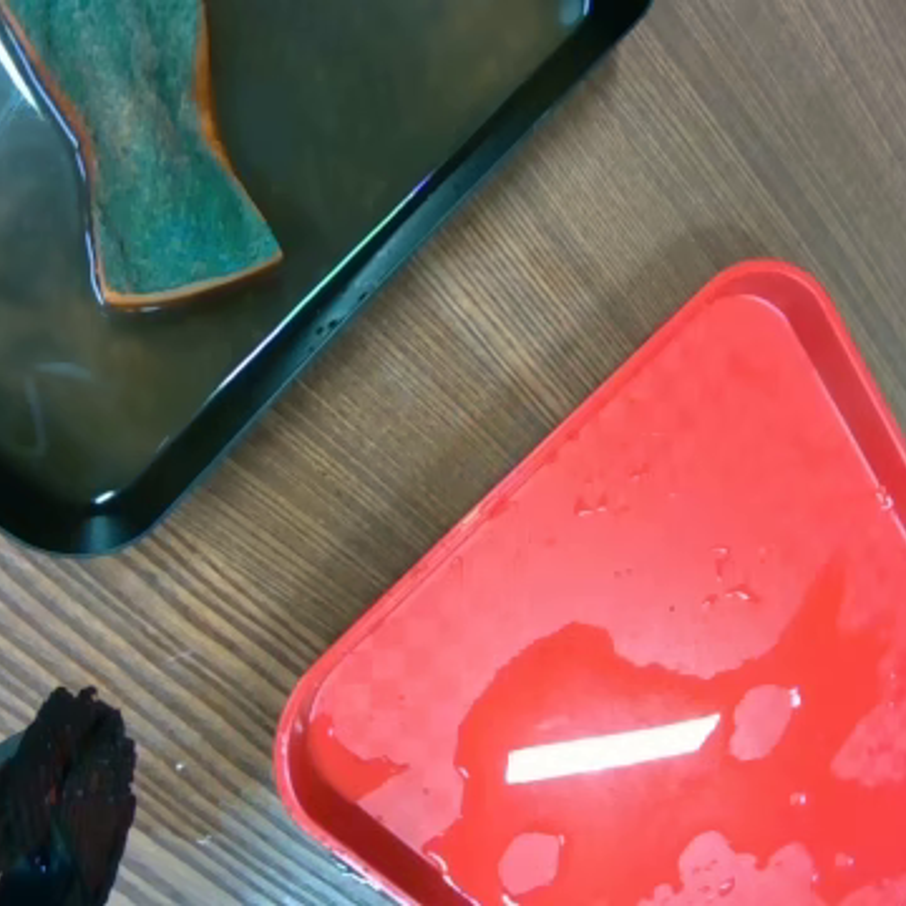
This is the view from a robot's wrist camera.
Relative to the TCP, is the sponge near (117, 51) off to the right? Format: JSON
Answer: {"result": false}
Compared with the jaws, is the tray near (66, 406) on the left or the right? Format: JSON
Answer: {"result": "left"}
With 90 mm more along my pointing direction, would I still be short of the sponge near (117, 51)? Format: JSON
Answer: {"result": true}
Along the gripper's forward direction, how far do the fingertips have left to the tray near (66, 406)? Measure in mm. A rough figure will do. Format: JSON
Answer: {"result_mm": 157}
